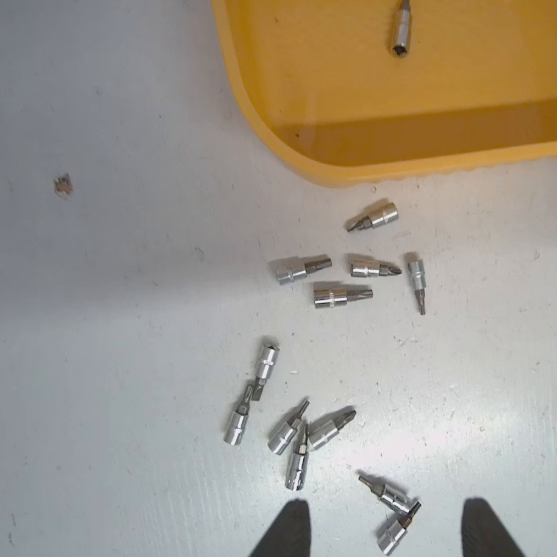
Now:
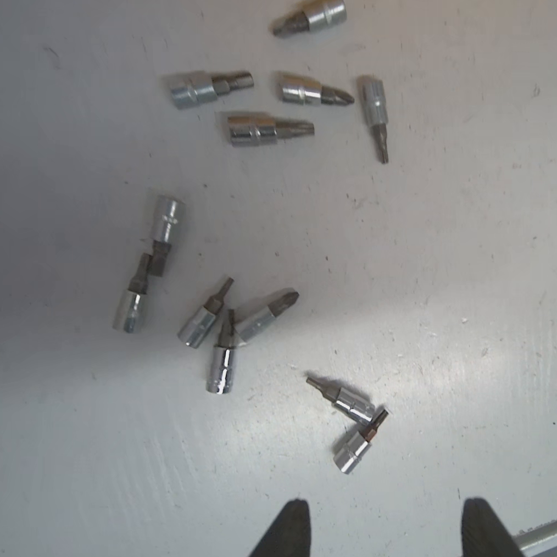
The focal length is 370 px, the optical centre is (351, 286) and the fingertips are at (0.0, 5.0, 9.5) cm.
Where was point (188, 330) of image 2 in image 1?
[276, 442]
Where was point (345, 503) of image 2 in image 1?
out of view
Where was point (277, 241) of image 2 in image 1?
[341, 372]
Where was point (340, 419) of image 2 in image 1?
[383, 509]
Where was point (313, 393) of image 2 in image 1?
[363, 488]
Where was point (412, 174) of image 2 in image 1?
[442, 319]
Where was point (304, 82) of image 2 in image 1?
[367, 262]
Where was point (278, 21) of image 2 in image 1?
[350, 221]
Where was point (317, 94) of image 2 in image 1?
[376, 271]
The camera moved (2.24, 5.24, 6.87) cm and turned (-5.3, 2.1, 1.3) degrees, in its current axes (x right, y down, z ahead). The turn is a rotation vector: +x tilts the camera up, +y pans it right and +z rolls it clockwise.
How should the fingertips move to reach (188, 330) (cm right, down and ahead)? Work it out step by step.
Same point in image 1: (276, 442)
Lens distortion: small
With the camera's turn undone = (276, 442) rotated by (5.3, -2.1, -1.3) degrees = (268, 406)
Disparity in x = 268 - 188 = 80 px
Pixels from centre = 268 - 351 = -83 px
Depth = (focal length * move right - pixels from centre * move ahead) / disparity = (370 * 2.24 - (-83) * 6.87) / 80 = (828.8 - (-570.21)) / 80 = 1399.01 / 80 = 17.5 cm
Right of the camera ≈ -7.7 cm
Down from the camera ≈ 1.9 cm
From the fingertips = (right, down, depth) - fingertips = (-7.7, 1.9, 17.5) - (0.0, 5.0, 9.5) = (-7.7, -3.1, 8.0) cm
Between the fingers? no
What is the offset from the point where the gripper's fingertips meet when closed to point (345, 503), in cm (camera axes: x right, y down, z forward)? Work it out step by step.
Same point in image 1: out of view, so can't triangulate
Depth ≈ 21.0 cm
Right of the camera ≈ -0.4 cm
Down from the camera ≈ 11.5 cm
From the fingertips = (right, down, depth) - fingertips = (-0.4, 11.5, 21.0) - (0.0, 5.0, 9.5) = (-0.4, 6.5, 11.5) cm
Between the fingers? no
